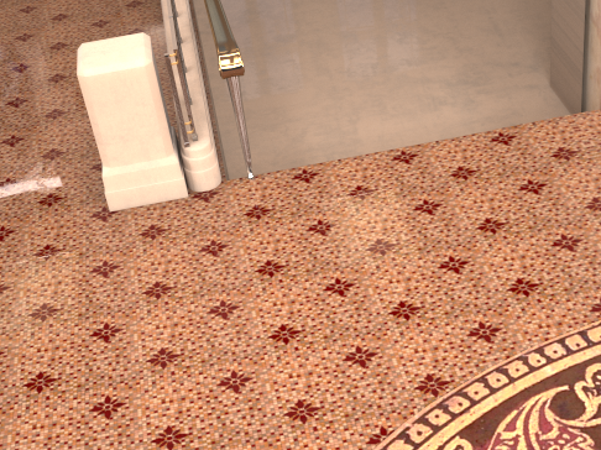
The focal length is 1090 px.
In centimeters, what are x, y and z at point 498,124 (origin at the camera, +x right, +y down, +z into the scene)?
(224, -112, 1245)

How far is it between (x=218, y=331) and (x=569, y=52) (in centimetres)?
813

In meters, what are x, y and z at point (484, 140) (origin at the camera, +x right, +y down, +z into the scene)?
(1.04, -0.47, 6.24)

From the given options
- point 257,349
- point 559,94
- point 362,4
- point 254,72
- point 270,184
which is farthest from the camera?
point 362,4

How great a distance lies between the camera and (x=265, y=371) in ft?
15.8

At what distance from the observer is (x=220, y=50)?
5789 mm

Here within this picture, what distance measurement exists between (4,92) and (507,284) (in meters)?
4.05

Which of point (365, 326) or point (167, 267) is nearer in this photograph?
point (365, 326)

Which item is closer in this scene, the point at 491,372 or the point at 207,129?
the point at 491,372

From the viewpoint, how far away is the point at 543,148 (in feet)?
19.9

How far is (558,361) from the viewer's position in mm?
4618

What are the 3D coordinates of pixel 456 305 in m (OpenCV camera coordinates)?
(0.72, 0.37, 5.02)

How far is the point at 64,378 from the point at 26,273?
0.95 m

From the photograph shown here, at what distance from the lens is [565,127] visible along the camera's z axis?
245 inches

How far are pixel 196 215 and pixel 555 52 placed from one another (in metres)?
7.72

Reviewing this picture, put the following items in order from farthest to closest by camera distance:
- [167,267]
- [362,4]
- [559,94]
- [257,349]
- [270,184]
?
[362,4] → [559,94] → [270,184] → [167,267] → [257,349]

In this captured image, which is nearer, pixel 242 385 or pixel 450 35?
pixel 242 385

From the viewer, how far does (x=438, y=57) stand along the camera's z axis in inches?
553

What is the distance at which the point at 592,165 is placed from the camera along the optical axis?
587cm

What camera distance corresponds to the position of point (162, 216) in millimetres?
6000

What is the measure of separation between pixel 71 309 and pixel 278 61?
31.3ft

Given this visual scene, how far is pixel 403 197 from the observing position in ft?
19.2

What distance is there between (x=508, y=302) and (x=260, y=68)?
9.85 m
